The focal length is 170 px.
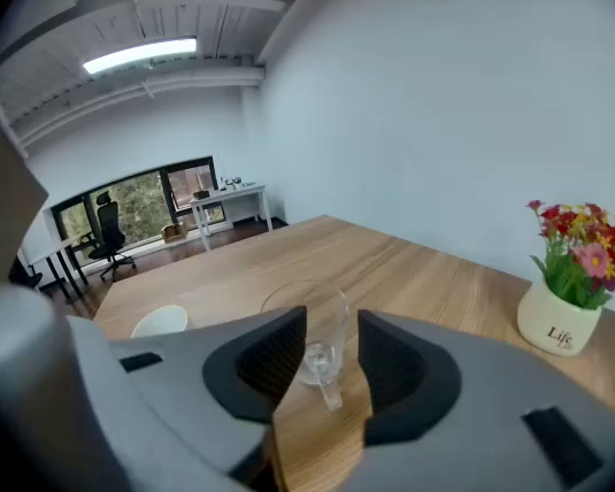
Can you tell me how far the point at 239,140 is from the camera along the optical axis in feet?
9.137

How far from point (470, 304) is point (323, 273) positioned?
28.5cm

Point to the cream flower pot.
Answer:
(556, 331)

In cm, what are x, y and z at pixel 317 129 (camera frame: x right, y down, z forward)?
(7.1, -104.0, 133.6)

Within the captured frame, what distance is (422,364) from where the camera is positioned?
50mm

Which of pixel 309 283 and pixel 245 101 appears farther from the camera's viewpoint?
pixel 245 101

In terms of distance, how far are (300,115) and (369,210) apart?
4.110 feet

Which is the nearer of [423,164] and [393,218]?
[423,164]

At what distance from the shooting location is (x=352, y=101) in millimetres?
920

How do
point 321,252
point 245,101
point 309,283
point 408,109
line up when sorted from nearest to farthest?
point 309,283, point 321,252, point 408,109, point 245,101

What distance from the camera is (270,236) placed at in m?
0.594

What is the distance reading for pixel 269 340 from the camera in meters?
0.076

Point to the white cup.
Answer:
(159,322)

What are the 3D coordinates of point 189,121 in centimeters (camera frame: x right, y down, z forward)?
(-210.2, -203.3, 224.3)

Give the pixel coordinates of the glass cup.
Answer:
[321, 356]

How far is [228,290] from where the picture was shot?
354mm

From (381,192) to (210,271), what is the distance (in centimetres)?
100.3

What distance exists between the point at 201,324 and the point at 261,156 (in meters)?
3.011

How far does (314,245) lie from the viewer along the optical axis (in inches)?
19.40

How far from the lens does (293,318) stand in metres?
0.098
